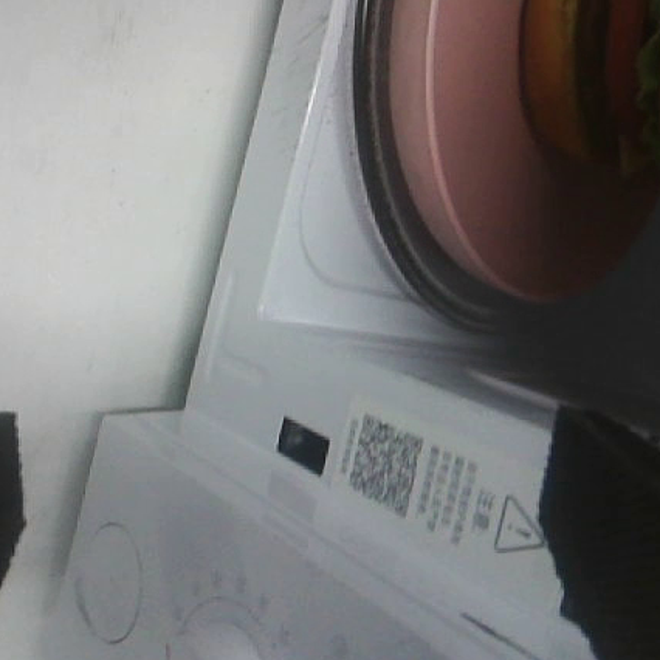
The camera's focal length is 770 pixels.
### What's the offset between my fingertips and the plate at (485, 127), per axis of my own frame? No need to be exact. Say it as you would aloud.
Right: eighty-five millimetres, up: thirteen millimetres, forward: two hundred six millimetres

### Are you pointing at the control knob at (223, 645) closely enough that the miss is under 49 millimetres? (yes/no)
No

### In the direction the gripper is pointing, how far off is the control knob at (223, 645)? No need to be exact. Say it as you would aloud.
Sixty-four millimetres

